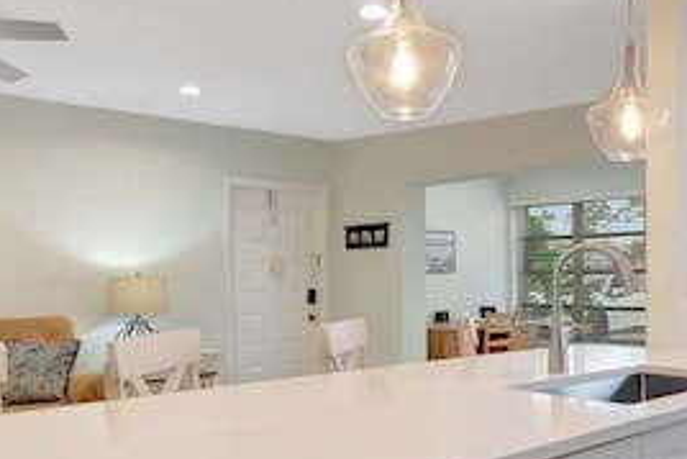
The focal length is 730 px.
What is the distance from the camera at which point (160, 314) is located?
5.43 metres

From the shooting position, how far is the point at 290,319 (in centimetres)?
653

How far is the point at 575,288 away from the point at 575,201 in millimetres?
963

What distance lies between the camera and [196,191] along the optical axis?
19.5 feet

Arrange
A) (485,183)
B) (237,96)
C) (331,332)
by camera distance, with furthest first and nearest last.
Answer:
(485,183), (237,96), (331,332)

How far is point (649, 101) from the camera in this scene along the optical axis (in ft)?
9.19

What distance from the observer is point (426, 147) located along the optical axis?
20.0 feet

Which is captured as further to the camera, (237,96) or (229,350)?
(229,350)

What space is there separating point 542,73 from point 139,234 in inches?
123

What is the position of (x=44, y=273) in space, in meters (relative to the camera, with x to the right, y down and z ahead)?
(-2.02, 0.32, 5.21)

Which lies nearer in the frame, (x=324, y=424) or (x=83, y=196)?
(x=324, y=424)

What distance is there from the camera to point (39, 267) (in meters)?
5.20

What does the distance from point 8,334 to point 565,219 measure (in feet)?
19.1

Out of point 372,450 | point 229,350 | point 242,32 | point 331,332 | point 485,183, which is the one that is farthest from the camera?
point 485,183

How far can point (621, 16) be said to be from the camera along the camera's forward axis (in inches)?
136

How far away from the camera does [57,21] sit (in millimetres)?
3712

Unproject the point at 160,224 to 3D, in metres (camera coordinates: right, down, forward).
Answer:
(-1.37, -0.02, 5.75)

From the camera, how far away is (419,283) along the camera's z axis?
632cm

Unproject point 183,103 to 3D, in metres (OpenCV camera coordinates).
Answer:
(-1.10, -0.86, 5.38)

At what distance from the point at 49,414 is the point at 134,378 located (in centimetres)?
36

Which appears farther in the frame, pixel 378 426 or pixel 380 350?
pixel 380 350

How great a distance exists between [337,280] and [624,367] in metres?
4.50

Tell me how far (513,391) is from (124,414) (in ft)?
3.12
